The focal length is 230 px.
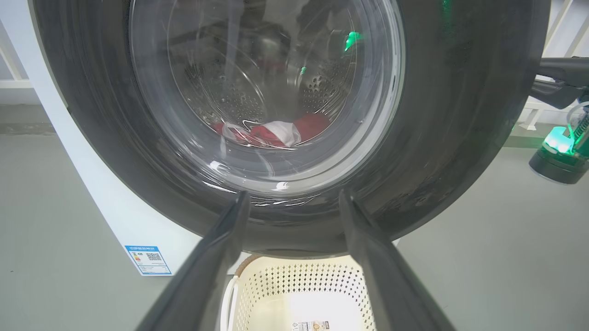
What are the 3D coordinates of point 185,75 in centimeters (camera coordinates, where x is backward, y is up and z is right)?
(-33.3, 12.3, -16.0)

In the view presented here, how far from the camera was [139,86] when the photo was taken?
298 mm

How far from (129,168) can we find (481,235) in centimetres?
94.9

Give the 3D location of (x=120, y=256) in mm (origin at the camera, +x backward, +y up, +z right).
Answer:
(-594, -264, -466)

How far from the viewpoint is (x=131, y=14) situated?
0.258 m

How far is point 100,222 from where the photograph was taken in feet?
2.243

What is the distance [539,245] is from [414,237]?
1.349 feet

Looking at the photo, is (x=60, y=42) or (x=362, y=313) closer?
(x=60, y=42)

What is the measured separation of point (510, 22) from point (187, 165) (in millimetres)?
393

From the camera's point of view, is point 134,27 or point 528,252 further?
point 528,252

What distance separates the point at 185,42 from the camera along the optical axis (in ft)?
1.002

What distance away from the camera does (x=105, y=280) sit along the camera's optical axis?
537mm

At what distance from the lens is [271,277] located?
1.649 feet

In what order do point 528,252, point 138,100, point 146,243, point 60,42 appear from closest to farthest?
point 60,42, point 138,100, point 146,243, point 528,252

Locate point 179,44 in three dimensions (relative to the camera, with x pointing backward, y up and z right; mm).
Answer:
(-305, 156, -156)

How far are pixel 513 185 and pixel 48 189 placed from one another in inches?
72.37

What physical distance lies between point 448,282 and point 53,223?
1160 mm

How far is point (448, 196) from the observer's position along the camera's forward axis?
0.246m

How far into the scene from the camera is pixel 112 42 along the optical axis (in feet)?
0.851

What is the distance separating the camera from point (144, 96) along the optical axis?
1.000ft

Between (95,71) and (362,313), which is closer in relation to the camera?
(95,71)

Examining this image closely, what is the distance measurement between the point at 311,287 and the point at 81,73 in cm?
56.6

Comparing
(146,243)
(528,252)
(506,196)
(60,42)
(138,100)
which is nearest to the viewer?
(60,42)
